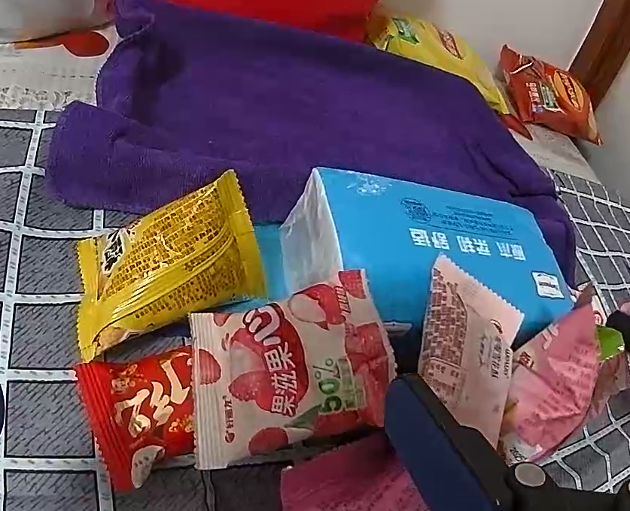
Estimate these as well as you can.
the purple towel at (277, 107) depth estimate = 33.9 cm
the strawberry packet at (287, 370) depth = 15.8 cm
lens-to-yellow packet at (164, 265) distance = 17.2 cm
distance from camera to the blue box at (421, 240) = 20.9 cm
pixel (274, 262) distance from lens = 24.6 cm
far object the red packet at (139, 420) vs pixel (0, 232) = Pixel (0, 232)
